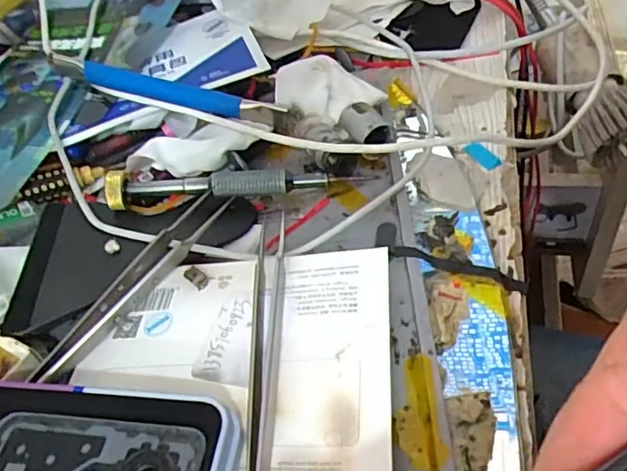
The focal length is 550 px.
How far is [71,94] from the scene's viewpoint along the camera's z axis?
314 millimetres

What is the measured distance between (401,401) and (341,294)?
0.045 m

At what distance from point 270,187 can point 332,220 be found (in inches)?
1.33

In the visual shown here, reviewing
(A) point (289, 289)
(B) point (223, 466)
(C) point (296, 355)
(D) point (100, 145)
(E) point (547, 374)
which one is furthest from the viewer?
(E) point (547, 374)

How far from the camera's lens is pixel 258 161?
0.291 meters

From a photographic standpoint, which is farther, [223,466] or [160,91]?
[160,91]

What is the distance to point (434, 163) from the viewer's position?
0.266 metres

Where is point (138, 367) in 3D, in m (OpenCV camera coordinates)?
(-0.065, 0.049, 0.206)

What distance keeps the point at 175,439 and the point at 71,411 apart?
40 millimetres

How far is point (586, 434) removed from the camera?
114 millimetres

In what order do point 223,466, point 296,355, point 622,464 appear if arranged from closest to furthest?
point 622,464, point 223,466, point 296,355

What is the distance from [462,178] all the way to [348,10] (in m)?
0.157

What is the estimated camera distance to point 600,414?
11.5 centimetres

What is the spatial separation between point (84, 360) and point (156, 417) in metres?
0.055

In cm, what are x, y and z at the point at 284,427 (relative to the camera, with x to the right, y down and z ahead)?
(-0.9, 6.1, 17.7)

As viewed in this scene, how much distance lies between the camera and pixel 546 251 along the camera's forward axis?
0.513 m

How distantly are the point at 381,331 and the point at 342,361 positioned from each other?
0.018m

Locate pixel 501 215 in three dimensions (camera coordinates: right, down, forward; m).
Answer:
(0.081, -0.009, 0.239)

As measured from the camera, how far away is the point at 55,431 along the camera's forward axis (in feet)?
0.586

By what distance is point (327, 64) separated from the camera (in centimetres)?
29.6

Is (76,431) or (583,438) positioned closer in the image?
(583,438)

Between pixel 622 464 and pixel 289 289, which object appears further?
pixel 289 289

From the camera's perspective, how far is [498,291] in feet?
0.693
